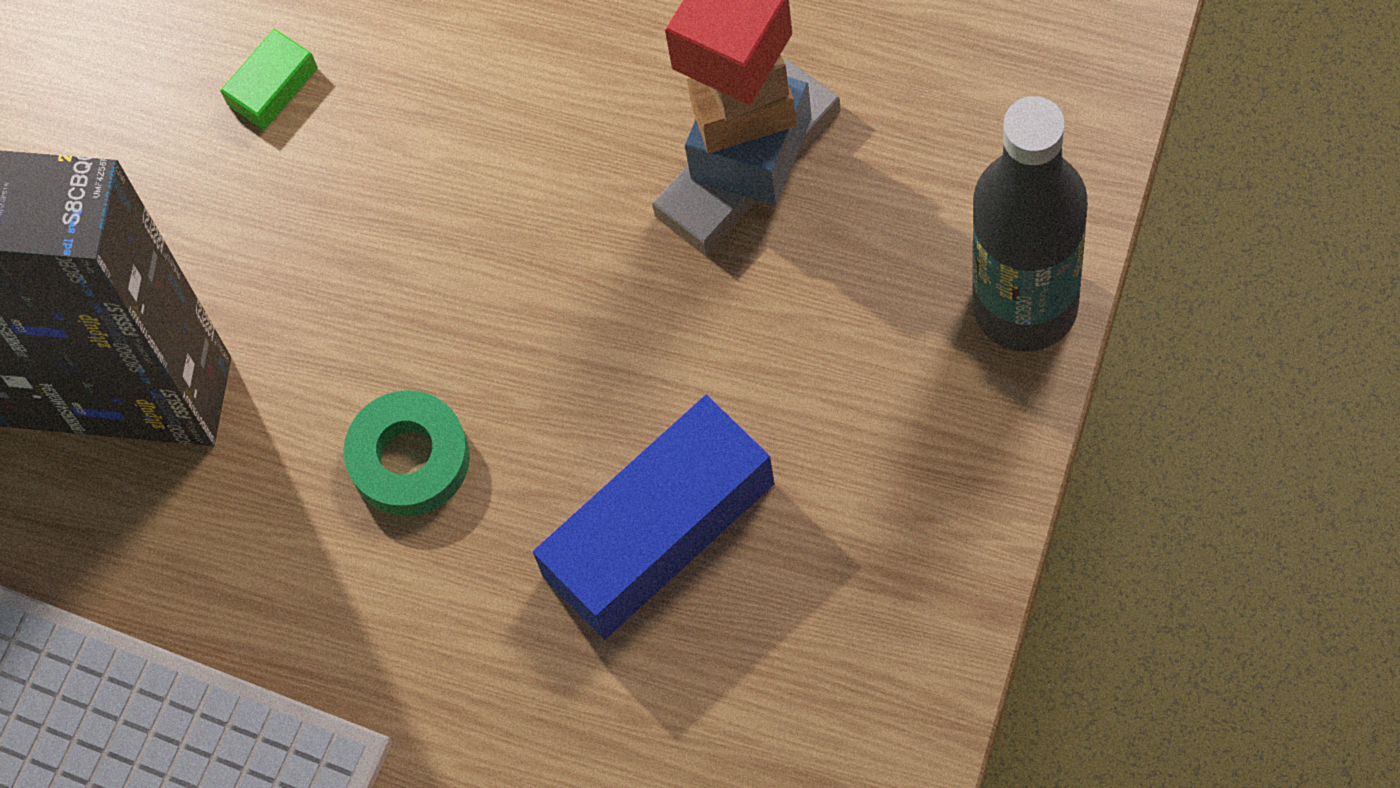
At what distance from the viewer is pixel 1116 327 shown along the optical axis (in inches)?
104.20

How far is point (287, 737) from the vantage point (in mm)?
1730

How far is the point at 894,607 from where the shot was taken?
174.8 cm

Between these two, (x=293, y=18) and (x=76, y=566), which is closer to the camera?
(x=76, y=566)

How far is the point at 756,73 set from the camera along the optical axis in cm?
169.1

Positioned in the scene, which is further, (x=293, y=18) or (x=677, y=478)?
(x=293, y=18)

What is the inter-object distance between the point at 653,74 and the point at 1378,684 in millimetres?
951

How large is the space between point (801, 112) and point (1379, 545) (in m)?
0.945

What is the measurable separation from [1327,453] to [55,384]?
1.208 metres

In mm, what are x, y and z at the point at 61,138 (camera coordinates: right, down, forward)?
(-378, -151, 1892)

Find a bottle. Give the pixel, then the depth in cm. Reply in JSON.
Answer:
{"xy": [1029, 233], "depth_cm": 165.6}

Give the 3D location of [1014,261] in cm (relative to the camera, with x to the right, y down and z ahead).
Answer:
(16.5, -7.0, 168.1)

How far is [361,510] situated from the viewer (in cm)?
179.2

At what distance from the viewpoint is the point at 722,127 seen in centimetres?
175.6

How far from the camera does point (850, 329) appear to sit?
5.935 ft

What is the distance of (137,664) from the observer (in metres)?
1.752

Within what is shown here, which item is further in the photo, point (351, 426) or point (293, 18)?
point (293, 18)

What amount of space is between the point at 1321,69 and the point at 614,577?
1.211 meters

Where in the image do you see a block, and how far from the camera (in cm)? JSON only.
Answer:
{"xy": [655, 516], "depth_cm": 172.9}
